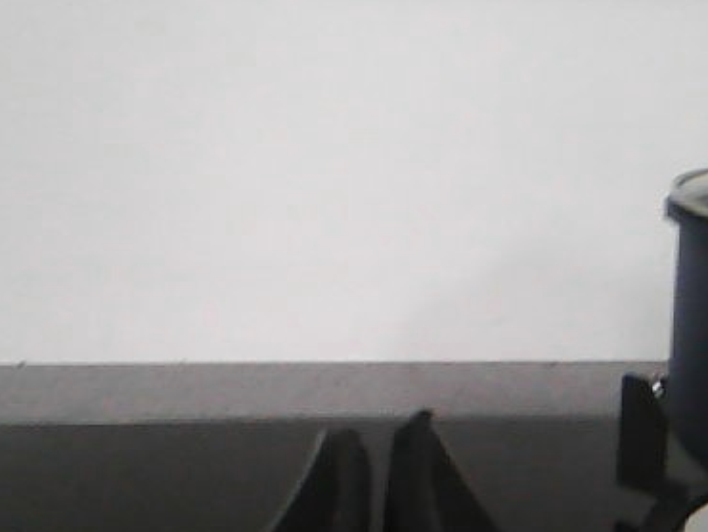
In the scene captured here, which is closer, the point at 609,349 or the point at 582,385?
the point at 582,385

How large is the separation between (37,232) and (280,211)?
0.139 m

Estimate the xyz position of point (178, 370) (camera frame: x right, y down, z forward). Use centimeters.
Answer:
(-10.3, 6.1, 56.4)

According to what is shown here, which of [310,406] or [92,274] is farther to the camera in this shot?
[92,274]

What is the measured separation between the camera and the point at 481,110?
21.33 inches

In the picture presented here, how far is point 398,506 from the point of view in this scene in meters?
0.095

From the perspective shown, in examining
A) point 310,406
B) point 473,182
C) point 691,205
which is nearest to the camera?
point 691,205

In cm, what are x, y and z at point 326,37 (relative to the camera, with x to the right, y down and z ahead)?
(-1.6, -12.8, 52.6)

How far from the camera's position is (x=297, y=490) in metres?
0.093

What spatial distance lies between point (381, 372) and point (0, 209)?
0.238 m

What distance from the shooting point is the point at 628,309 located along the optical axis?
22.87 inches

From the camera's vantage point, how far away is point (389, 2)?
52.2 centimetres

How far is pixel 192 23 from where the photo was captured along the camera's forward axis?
0.520 meters

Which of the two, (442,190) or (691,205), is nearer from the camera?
(691,205)

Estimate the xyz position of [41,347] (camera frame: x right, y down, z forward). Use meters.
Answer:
(-0.185, 0.048, 0.570)

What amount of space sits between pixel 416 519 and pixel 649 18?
1.647 feet

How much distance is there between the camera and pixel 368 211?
556 millimetres

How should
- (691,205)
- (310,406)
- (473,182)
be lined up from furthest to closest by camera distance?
1. (473,182)
2. (310,406)
3. (691,205)

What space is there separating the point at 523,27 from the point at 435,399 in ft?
0.706

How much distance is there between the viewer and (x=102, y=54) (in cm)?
52.3

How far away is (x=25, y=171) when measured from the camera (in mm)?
539

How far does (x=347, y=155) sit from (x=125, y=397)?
0.600 ft

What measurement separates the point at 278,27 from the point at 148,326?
0.193 metres
